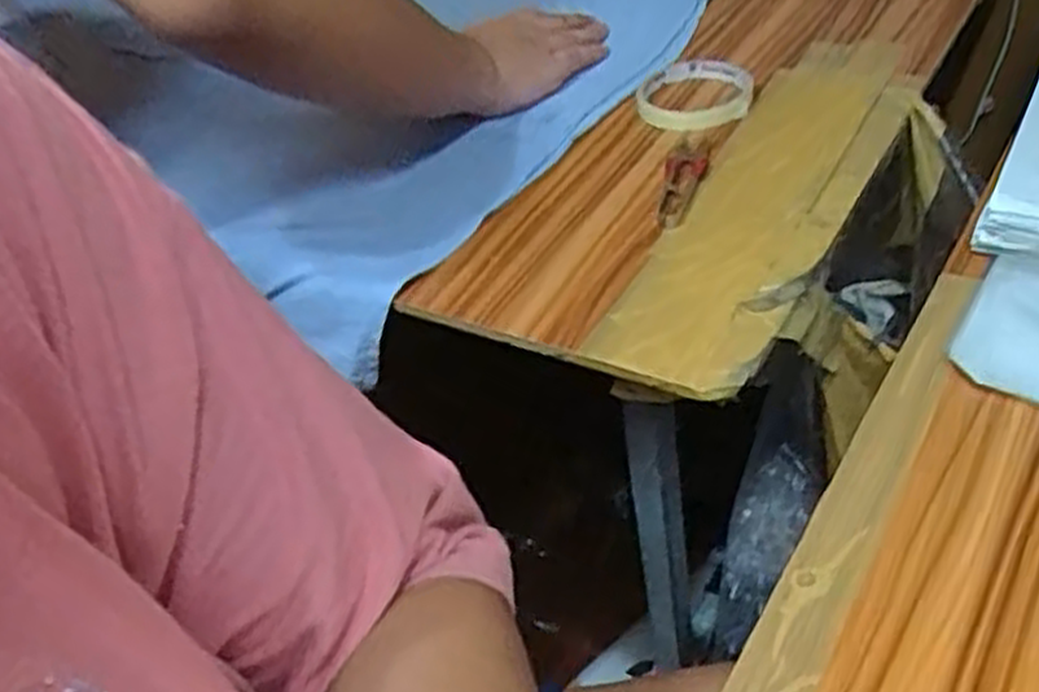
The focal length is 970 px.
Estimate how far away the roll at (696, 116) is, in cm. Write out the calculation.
Edges: (635, 95), (753, 95)
Actual size ≈ 8.6 cm
Apparent size = 753 - 635 = 118 px
Distance = focal length * actual size / apparent size = 970 * 8.6 / 118 = 70.7 cm
